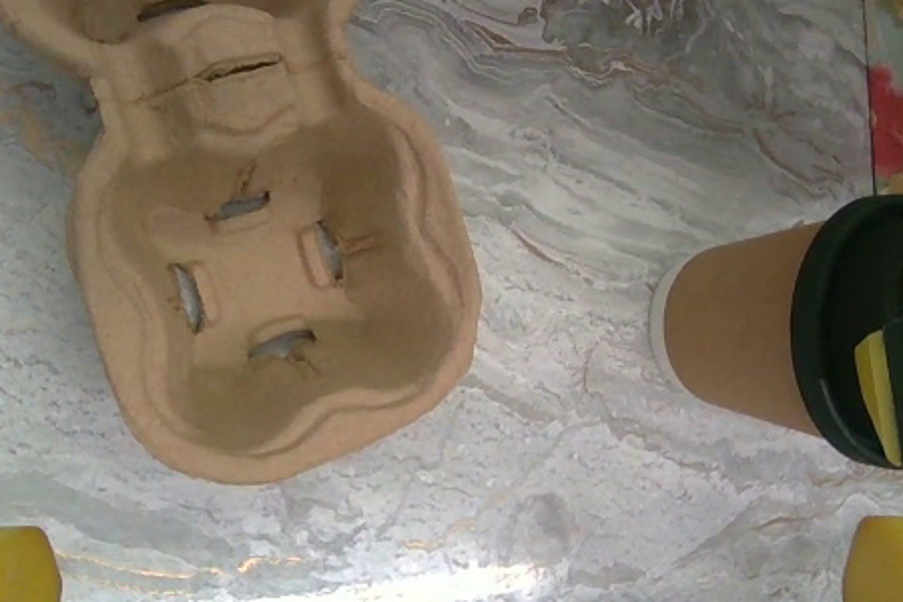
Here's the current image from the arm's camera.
Pulling the takeout coffee to centre it in the picture: is the trailing edge its right or left side?
right

A pointer held at the cup carrier should indicate the takeout coffee. Which way in the image does it aim horizontally, left or right?
right

Is the gripper's right side, from the camera's view, the side facing the cup carrier?
no

